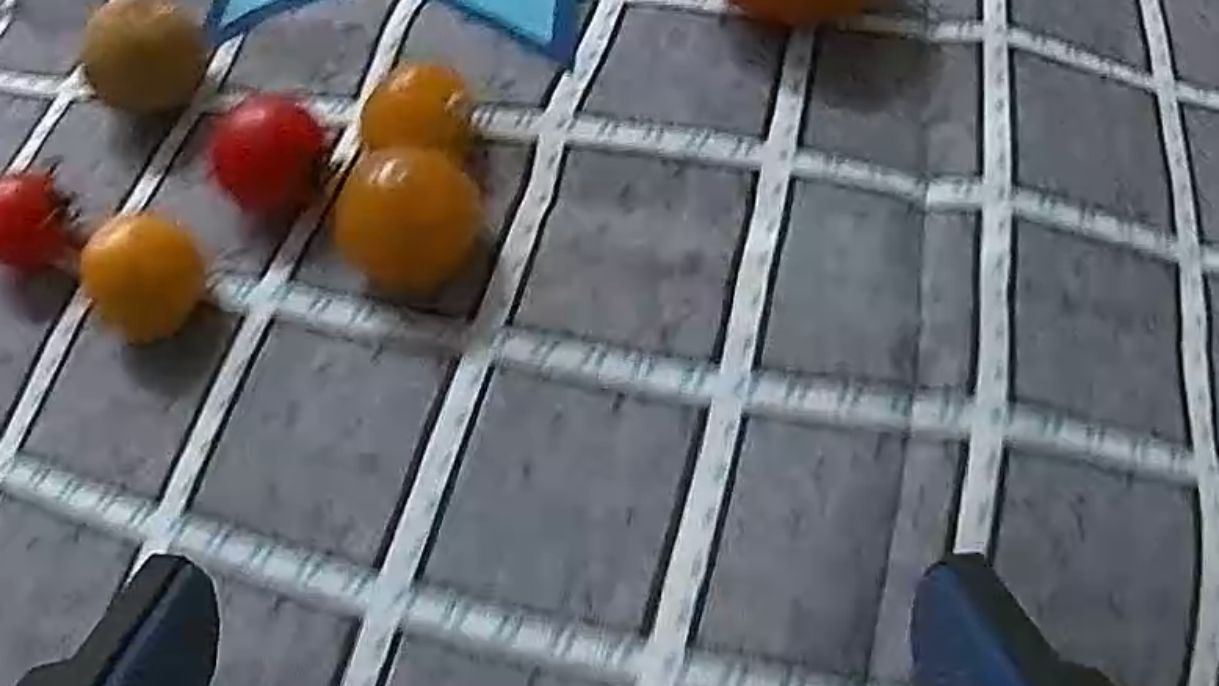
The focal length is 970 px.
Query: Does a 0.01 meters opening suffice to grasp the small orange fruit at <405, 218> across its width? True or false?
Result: False
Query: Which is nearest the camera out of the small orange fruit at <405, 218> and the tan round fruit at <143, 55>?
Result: The small orange fruit
